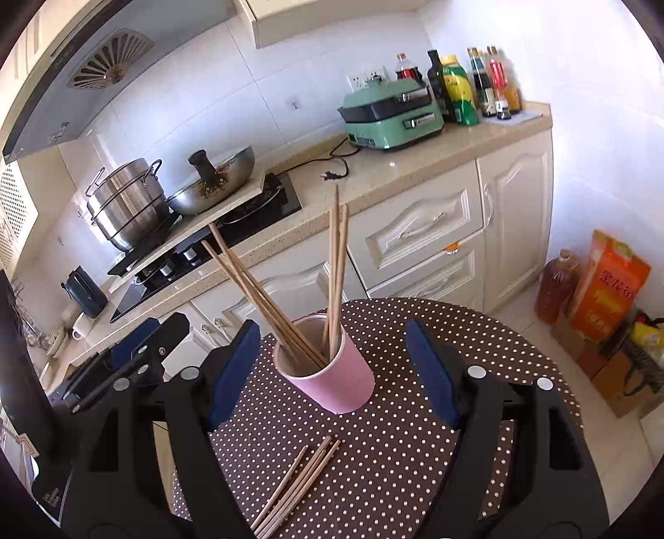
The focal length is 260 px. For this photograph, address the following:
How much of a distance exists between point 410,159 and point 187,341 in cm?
78.5

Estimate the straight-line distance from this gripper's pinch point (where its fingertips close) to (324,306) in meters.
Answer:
0.55

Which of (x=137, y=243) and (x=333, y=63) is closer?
(x=137, y=243)

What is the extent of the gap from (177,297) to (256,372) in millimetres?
315

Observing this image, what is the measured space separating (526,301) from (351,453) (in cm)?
110.7

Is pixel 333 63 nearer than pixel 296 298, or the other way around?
pixel 296 298

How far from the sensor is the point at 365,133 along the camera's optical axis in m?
0.69

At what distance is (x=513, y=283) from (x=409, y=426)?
3.051 feet

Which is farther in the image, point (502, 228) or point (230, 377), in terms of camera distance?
point (502, 228)

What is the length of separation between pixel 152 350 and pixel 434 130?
2.501ft

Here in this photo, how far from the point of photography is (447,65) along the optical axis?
564 millimetres

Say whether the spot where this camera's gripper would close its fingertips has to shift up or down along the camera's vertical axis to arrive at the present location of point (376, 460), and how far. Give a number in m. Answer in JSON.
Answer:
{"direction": "down", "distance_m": 0.189}

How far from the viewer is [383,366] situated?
30.9 cm

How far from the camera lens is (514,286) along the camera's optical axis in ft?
2.92

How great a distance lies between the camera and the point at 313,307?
662 mm

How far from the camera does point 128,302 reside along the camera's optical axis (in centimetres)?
65.1

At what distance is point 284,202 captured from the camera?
652mm

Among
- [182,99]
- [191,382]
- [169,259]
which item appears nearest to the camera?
[191,382]

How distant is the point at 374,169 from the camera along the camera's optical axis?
0.61 metres

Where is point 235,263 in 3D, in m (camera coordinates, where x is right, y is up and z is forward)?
(-0.102, -0.007, 0.251)

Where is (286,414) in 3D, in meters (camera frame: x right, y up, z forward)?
(-0.064, -0.218, 0.299)

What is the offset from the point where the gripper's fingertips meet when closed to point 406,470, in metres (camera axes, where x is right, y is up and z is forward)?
(0.076, -0.190, 0.061)

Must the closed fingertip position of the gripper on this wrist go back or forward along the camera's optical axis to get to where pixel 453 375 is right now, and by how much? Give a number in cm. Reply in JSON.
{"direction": "back", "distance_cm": 5.5}

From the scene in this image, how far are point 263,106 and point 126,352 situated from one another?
0.99 metres

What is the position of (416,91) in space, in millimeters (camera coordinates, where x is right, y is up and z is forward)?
(205, 408, 516)

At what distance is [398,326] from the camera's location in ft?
1.14

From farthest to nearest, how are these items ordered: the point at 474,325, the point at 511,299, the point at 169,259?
1. the point at 511,299
2. the point at 169,259
3. the point at 474,325
